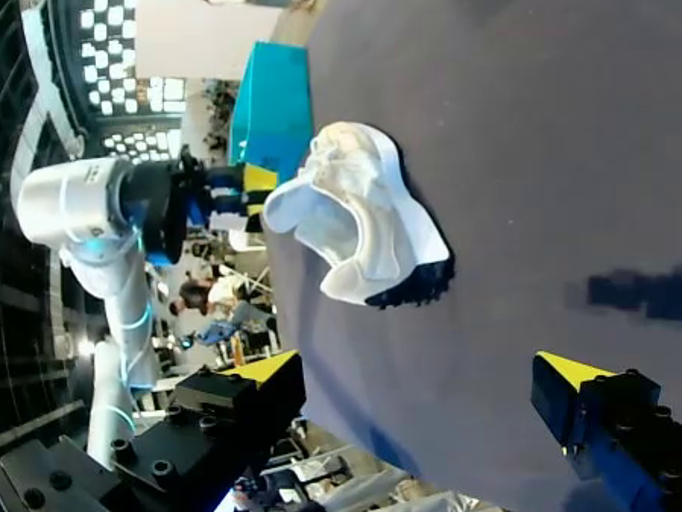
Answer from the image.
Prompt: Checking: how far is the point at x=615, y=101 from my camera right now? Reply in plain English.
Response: The point at x=615, y=101 is at a depth of 136 mm.

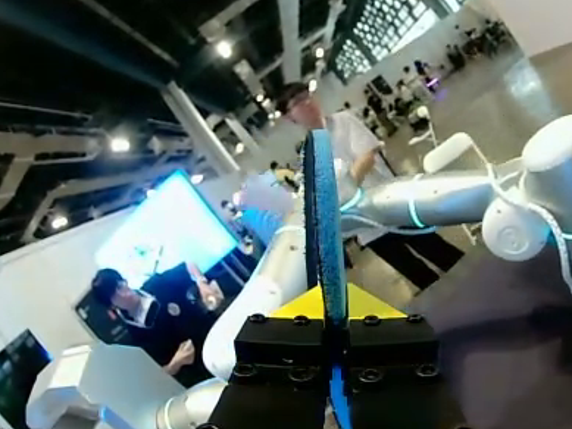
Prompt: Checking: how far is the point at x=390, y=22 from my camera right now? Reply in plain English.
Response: The point at x=390, y=22 is at a depth of 6207 mm.

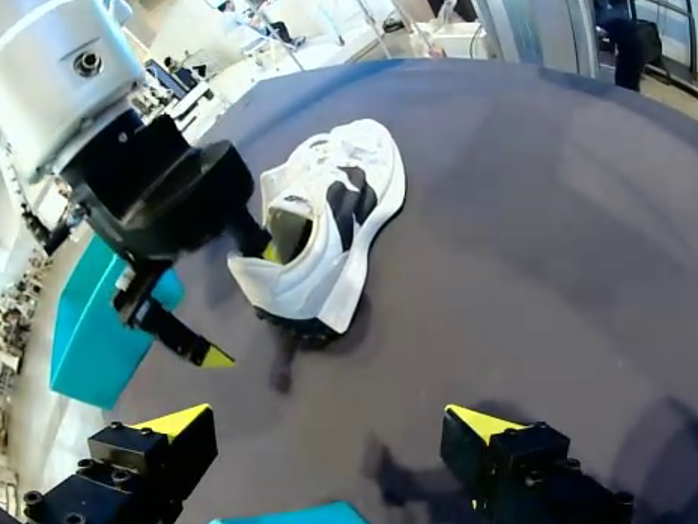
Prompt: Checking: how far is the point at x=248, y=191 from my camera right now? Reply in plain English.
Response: The point at x=248, y=191 is at a depth of 154 mm.

